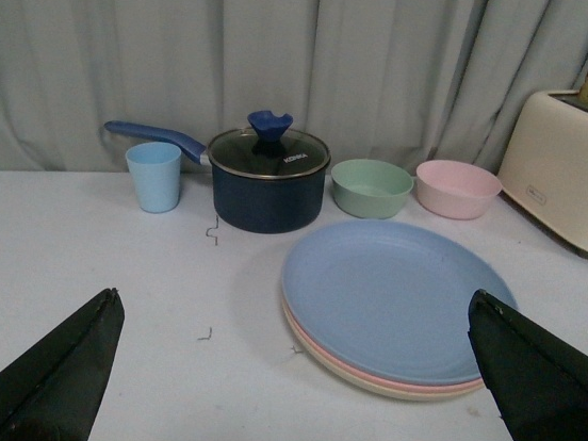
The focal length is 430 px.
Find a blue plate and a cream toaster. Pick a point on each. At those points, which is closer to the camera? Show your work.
Blue plate: at (379, 290), depth ≈ 46.2 cm
Cream toaster: at (542, 175), depth ≈ 59.2 cm
Depths: 46.2 < 59.2
Closer to the camera: blue plate
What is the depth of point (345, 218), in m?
0.61
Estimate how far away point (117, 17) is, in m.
0.56
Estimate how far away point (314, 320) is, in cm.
42.1
